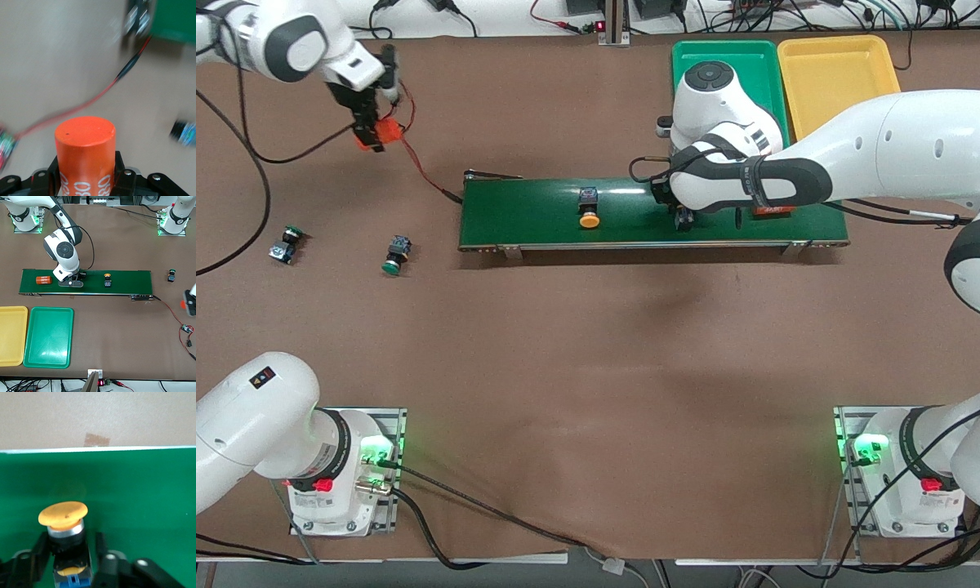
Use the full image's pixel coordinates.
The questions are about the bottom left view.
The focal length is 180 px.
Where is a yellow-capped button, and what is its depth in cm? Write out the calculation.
Location: (63, 515)
Endpoints: (38, 522), (87, 510)
Span in pixels = √((87 - 38)² + (522 - 510)²) = 50 px
True span ≈ 3.8 cm
Depth = focal length · true span / span in pixels = 180 · 3.8 / 50 = 13.7 cm
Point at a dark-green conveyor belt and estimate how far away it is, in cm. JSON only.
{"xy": [158, 495], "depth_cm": 15.5}
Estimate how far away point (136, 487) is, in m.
0.152
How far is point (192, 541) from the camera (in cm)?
16.4
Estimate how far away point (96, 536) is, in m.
0.147
